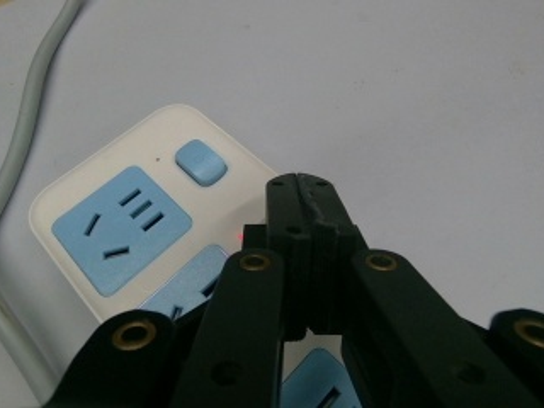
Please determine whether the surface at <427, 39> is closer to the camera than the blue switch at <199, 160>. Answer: No
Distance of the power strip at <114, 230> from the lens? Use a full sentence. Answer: As far as I can tell, the power strip at <114, 230> is 11.6 cm from the camera.
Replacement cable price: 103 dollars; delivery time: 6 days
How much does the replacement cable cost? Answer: The replacement cable costs 103 dollars.
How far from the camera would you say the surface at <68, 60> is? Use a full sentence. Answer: From the lens, the surface at <68, 60> is about 19.7 cm away.
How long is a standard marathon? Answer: About 42.2 kilometres
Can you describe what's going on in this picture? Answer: A black gripper reaches over a cream power strip with blue sockets and a blue button. The strip lies on a plain pale surface, and a grey cable runs along the left side.
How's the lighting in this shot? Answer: Rather dim, with soft shadows
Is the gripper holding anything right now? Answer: No, its jaws look closed with nothing held between them.
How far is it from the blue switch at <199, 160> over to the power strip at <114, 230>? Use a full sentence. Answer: The blue switch at <199, 160> and the power strip at <114, 230> sit about 3.5 cm from each other.
